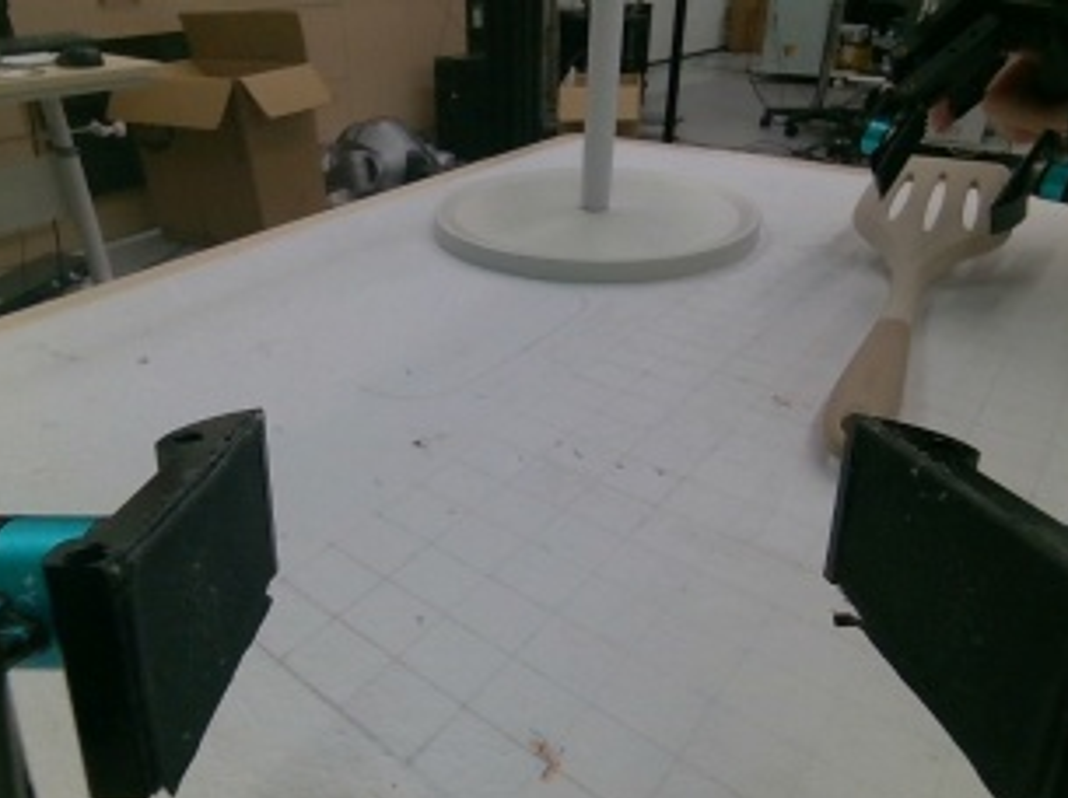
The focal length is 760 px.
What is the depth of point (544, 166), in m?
0.650
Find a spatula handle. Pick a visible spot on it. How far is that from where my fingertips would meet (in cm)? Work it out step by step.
Where the fingertips would meet: pixel (541, 470), depth: about 11.4 cm
Spatula handle: pixel (870, 383), depth: about 28.3 cm
Forward = object depth - fingertip depth = 28.3 - 11.4 = 16.9 cm
Right of the fingertips: about 13.8 cm
Down from the fingertips: about -2.1 cm
Straight-line distance = sqrt(forward^2 + right^2 + down^2) = sqrt(16.9^2 + 13.8^2 + (-2.1)^2) = 21.9 cm
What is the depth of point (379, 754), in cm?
17.6
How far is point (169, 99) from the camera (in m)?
2.117
